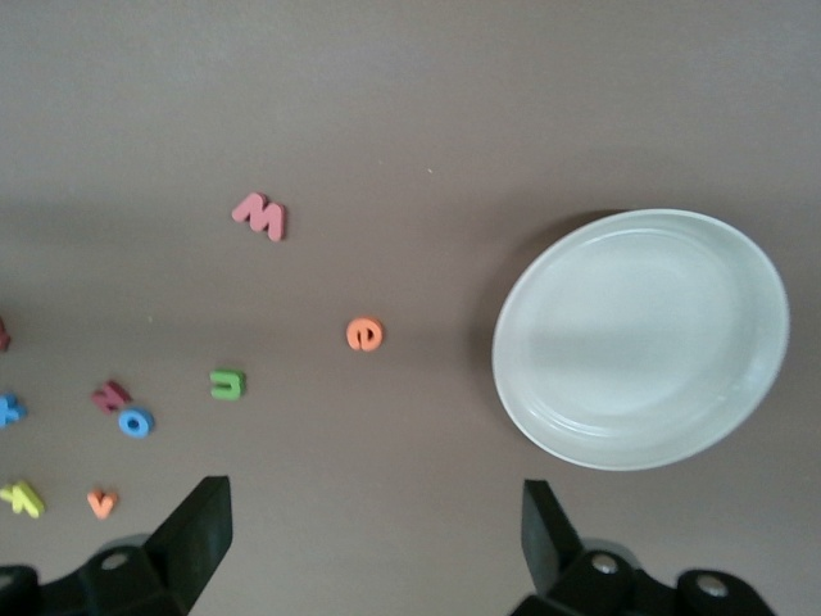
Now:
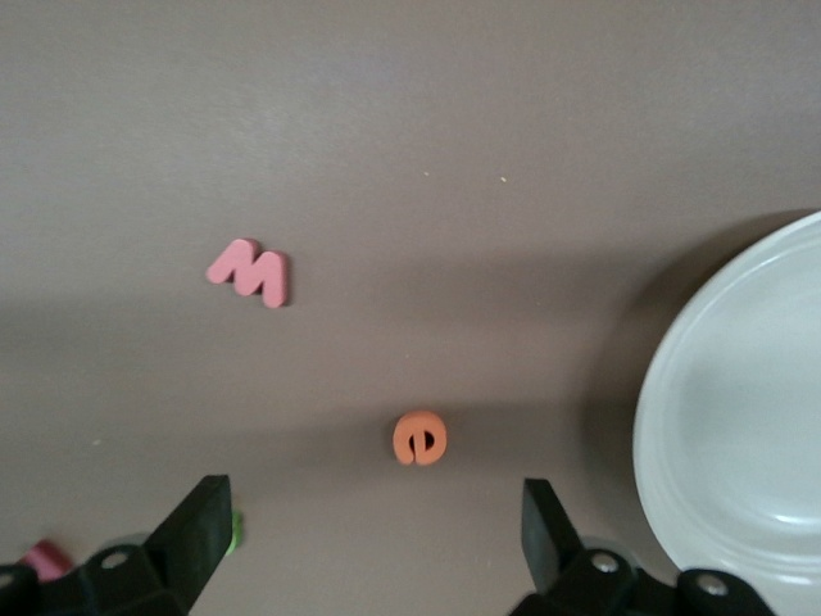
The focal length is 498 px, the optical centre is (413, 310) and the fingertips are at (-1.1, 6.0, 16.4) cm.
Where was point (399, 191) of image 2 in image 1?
[363, 172]
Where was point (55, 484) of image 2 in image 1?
[120, 344]
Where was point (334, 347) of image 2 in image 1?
[312, 270]
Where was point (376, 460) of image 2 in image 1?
[335, 344]
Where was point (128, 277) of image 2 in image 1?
[177, 210]
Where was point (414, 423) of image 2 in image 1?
[361, 323]
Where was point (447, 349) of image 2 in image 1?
[386, 277]
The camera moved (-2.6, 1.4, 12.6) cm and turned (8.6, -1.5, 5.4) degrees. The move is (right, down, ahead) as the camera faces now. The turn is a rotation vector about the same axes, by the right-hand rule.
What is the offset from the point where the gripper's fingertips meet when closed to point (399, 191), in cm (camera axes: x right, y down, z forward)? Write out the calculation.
In image 1: (363, 172)
Lens distortion: small
Corrected for the turn = (363, 172) rotated by (-8.6, 1.5, -5.4) degrees = (368, 254)
Shift in y = 254 - 191 = 63 px
Pixels from centre = 254 - 310 = -56 px
Depth = (focal length * move down - pixels from centre * move ahead) / shift = (498 * 1.4 - (-56) * 12.6) / 63 = (697.2 - (-705.6)) / 63 = 1402.8 / 63 = 22.3 cm
Right of the camera = (x - centre x) * depth / focal length = (399 - 413) * 22.3 / 498 = -0.6 cm
Down from the camera = (y - centre y) * depth / focal length = (191 - 310) * 22.3 / 498 = -5.3 cm
From the fingertips = (right, down, depth) - fingertips = (-0.6, -5.3, 22.3) - (-1.1, 6.0, 16.4) = (0.5, -11.3, 5.9) cm
Between the fingers? no
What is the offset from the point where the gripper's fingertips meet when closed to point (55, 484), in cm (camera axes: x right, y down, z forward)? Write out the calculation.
In image 1: (120, 344)
Lens distortion: small
Corrected for the turn = (120, 344) rotated by (-8.6, 1.5, -5.4) degrees = (138, 447)
Shift in x = 138 - 55 = 83 px
Pixels from centre = 138 - 413 = -275 px
Depth = (focal length * move right - pixels from centre * move ahead) / shift = (498 * (-2.6) - (-275) * 12.6) / 83 = (-1294.8 - (-3465)) / 83 = 2170.2 / 83 = 26.1 cm
Right of the camera ~ -19.0 cm
Down from the camera ~ 9.3 cm
From the fingertips = (right, down, depth) - fingertips = (-19.0, 9.3, 26.1) - (-1.1, 6.0, 16.4) = (-17.9, 3.3, 9.7) cm
Between the fingers? no
